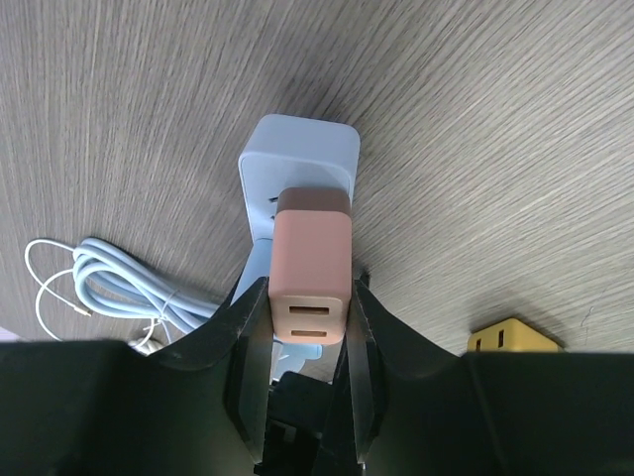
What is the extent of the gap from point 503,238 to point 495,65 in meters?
0.09

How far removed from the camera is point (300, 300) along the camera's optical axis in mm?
120

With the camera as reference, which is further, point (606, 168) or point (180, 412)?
point (606, 168)

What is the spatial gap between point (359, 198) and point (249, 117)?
68mm

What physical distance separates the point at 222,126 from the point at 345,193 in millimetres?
89

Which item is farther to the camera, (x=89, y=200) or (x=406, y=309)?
(x=89, y=200)

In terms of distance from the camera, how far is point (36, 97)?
0.22 meters

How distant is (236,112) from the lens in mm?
185

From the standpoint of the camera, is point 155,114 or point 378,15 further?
point 155,114

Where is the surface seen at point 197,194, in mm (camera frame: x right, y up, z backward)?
(-75, 26, -240)

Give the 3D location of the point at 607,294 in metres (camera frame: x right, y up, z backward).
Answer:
(0.146, -0.028, -0.194)

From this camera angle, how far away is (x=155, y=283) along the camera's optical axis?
32.3 cm

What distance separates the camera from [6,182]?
0.30m

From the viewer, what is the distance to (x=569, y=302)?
0.678ft

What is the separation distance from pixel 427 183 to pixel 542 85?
6.1 centimetres

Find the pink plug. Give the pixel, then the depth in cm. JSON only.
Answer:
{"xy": [312, 268], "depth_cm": 12.2}

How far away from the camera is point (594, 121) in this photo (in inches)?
5.44

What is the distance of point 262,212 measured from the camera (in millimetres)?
161
